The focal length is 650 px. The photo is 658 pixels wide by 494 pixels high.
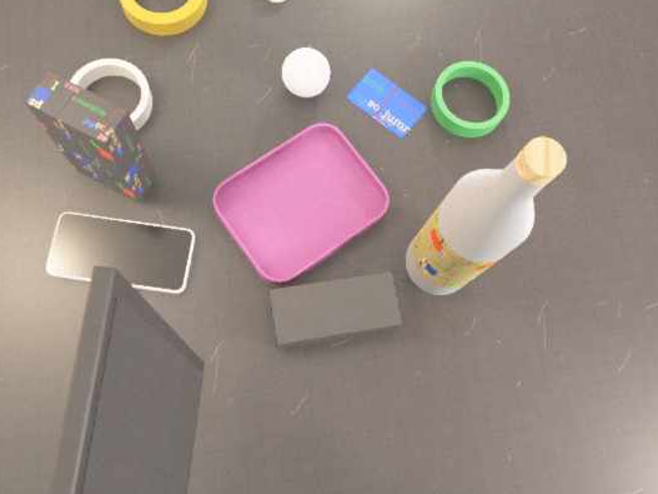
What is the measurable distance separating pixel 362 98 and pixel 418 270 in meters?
0.234

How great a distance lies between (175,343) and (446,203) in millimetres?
284

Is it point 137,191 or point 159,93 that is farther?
point 159,93

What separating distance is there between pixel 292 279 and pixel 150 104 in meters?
0.267

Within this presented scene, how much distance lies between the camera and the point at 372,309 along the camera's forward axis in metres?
0.687

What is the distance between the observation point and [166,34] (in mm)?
788

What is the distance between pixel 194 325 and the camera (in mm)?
699

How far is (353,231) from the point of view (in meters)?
0.740

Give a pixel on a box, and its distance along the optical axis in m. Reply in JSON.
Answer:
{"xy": [333, 309], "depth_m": 0.683}

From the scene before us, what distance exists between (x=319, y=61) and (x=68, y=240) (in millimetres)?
343

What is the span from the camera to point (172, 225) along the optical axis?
726mm

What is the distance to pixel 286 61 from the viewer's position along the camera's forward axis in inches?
29.35

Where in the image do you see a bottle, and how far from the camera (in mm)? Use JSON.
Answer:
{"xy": [482, 219], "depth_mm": 532}

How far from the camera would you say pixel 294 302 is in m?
0.682

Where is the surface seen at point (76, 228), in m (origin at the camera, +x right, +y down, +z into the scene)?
(-0.276, -0.021, 0.707)

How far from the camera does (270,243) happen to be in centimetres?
72.8

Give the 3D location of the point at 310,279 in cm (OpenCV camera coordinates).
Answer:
(-2.1, 3.6, 72.4)
